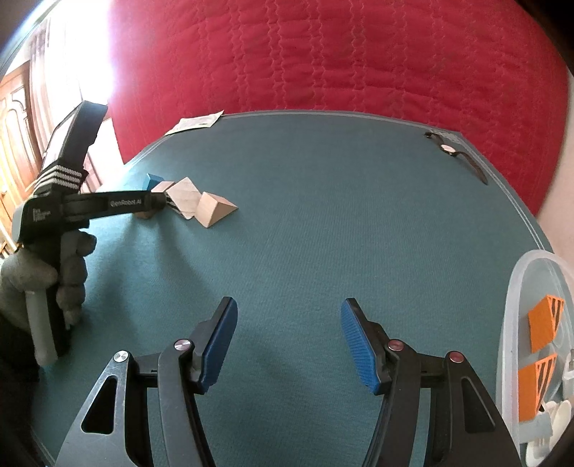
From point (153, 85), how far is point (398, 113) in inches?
29.11

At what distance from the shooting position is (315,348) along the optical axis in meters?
0.12

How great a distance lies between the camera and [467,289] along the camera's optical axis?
13.2 centimetres

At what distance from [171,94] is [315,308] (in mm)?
726

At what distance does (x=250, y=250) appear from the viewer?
17.9cm

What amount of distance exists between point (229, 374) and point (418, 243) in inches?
7.01

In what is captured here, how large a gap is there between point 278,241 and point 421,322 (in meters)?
0.13

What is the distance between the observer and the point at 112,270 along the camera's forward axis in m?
0.17

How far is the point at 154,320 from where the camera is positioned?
13.7 centimetres

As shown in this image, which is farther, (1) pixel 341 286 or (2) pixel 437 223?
(2) pixel 437 223

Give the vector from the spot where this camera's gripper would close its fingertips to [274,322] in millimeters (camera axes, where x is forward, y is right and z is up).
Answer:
(6, -9, -14)

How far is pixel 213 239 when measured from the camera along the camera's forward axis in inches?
7.48

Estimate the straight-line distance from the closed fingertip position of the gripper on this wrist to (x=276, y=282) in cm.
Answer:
2.9

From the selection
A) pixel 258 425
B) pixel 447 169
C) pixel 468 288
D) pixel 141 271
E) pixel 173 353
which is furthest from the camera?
pixel 447 169

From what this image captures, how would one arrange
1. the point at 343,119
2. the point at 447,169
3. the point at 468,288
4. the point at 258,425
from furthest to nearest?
1. the point at 343,119
2. the point at 447,169
3. the point at 468,288
4. the point at 258,425

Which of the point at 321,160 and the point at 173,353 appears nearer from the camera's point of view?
the point at 173,353

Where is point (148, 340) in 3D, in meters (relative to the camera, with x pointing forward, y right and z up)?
(0.125, -0.100, -0.070)

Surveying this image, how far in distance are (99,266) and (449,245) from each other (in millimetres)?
355

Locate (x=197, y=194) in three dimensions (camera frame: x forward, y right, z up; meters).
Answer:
(0.222, -0.097, 0.052)

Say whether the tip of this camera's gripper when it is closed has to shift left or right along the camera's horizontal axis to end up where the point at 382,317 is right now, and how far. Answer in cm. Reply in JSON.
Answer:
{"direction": "right", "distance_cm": 6.1}

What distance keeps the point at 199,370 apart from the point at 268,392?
0.196ft

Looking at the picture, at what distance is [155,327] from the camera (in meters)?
0.13

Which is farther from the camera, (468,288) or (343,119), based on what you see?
(343,119)

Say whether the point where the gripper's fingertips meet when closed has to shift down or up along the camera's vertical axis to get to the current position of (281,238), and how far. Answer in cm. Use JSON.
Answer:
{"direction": "up", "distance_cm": 4.0}

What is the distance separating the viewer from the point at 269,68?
427 mm

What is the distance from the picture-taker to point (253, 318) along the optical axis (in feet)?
0.45

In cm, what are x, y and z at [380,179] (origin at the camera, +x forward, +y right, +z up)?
(24.0, 11.2, 7.6)
